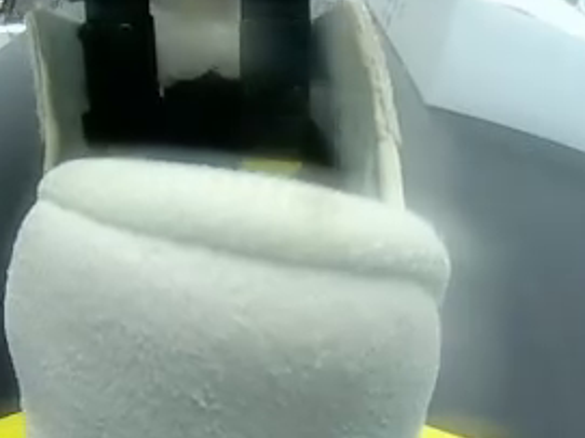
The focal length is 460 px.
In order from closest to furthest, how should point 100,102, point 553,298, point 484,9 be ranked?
1. point 100,102
2. point 553,298
3. point 484,9

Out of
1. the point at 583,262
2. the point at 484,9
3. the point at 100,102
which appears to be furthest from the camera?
the point at 484,9

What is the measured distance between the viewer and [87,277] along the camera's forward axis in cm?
5.3

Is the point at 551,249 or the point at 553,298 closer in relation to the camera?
the point at 553,298

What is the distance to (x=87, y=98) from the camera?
13.1cm

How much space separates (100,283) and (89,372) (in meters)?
0.013

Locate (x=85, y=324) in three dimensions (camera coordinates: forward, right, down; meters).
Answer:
(0.053, -0.026, 0.014)

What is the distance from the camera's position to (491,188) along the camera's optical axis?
0.273 meters

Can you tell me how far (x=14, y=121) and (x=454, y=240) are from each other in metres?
0.265

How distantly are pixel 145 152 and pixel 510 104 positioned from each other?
12.23 inches

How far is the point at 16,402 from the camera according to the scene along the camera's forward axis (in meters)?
0.122

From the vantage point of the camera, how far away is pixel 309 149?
0.138 metres

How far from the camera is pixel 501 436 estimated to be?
0.485ft

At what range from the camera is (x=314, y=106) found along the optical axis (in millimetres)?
137

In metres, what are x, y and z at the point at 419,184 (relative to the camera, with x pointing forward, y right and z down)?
(0.259, 0.075, -0.020)

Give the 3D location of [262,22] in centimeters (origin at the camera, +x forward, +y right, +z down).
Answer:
(12.0, -0.7, -5.5)

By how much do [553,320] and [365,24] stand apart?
6.88 inches

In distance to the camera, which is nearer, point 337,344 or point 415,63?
point 337,344

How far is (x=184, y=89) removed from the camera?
13.8 centimetres

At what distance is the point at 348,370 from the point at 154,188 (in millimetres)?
33

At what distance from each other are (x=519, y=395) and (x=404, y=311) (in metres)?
0.146

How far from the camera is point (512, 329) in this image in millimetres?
189

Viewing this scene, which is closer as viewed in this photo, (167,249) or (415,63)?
(167,249)
